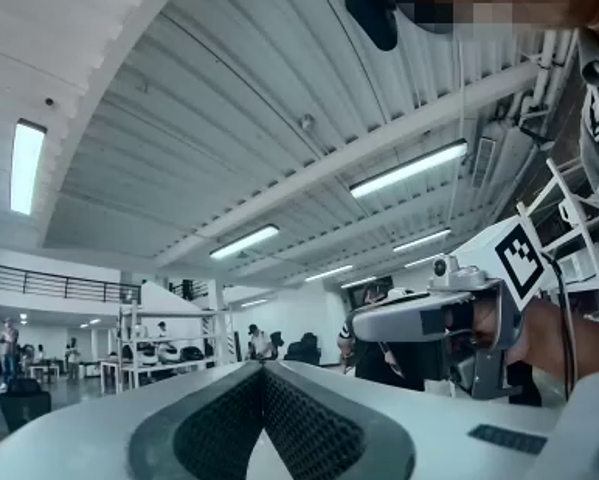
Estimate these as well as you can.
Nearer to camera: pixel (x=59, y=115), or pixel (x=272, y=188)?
Pixel (x=59, y=115) is closer to the camera.
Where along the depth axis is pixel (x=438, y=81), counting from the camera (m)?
Depth: 1.68 m.
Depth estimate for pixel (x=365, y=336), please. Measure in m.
It's about 0.18 m away.
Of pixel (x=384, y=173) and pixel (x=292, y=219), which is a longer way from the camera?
Pixel (x=292, y=219).
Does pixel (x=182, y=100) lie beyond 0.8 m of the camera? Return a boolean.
True
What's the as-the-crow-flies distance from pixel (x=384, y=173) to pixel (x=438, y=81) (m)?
About 0.95 m apart.
